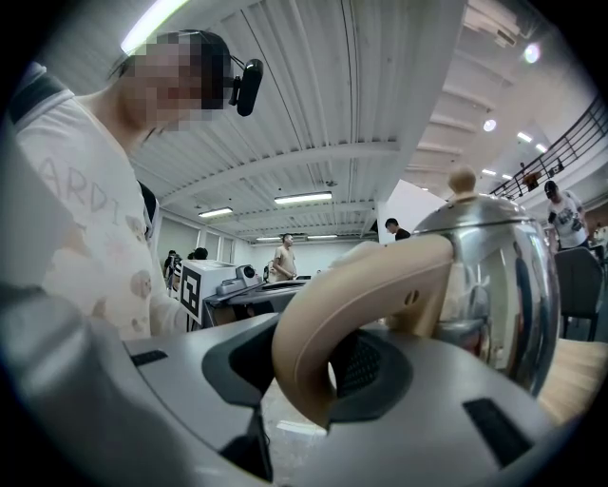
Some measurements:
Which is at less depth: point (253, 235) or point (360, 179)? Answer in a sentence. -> Point (360, 179) is closer.
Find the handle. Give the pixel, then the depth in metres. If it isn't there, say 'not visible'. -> (351, 305), 0.07 m
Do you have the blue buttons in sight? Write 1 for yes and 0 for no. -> 0
